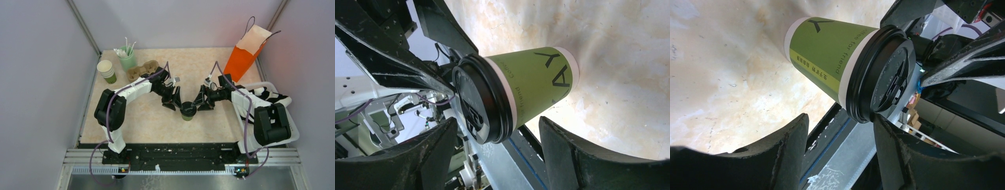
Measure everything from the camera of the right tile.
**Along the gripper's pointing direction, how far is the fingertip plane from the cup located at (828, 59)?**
2.7 cm.

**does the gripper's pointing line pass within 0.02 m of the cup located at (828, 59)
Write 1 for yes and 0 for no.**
0

